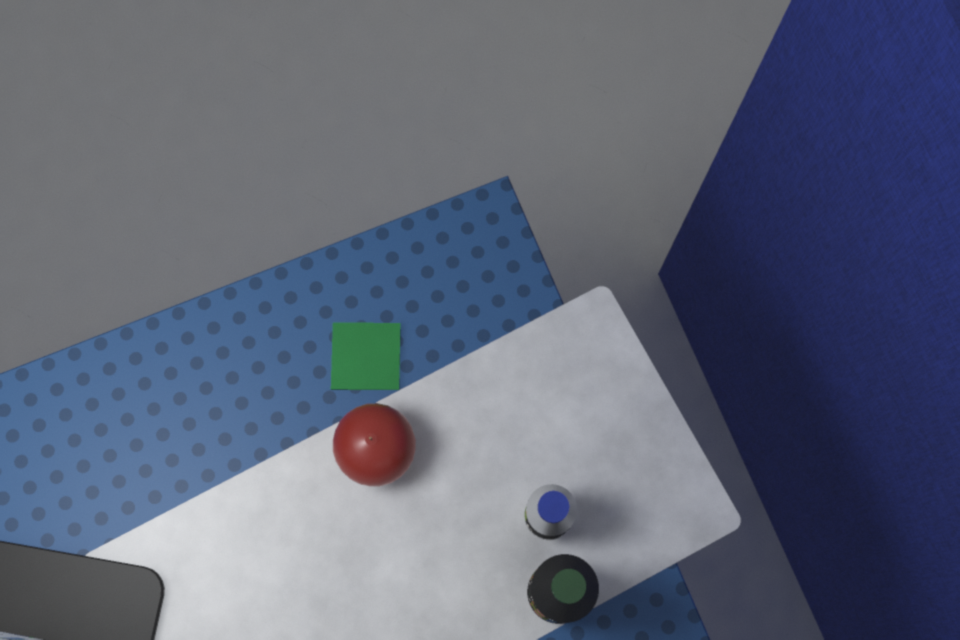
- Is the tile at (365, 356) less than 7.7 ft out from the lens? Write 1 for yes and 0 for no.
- 1
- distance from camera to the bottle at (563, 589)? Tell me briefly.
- Approximately 3.9 ft.
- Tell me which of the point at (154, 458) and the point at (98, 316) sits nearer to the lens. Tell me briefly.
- Going with the point at (154, 458).
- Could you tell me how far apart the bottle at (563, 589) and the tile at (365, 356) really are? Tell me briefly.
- Looks like 1.2 ft.
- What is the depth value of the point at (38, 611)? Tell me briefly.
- 4.5 ft from the camera.
